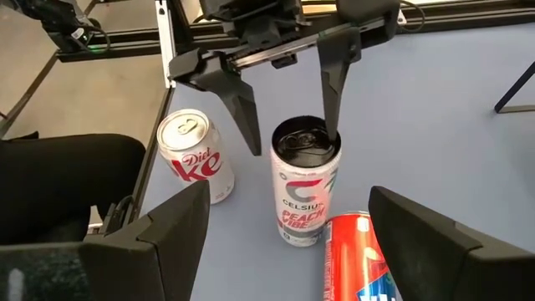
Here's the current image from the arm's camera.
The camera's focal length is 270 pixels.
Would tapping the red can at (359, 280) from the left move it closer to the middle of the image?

no

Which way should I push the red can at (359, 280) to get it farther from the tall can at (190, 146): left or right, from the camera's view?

right

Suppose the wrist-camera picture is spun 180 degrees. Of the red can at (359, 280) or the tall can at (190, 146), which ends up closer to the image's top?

the red can

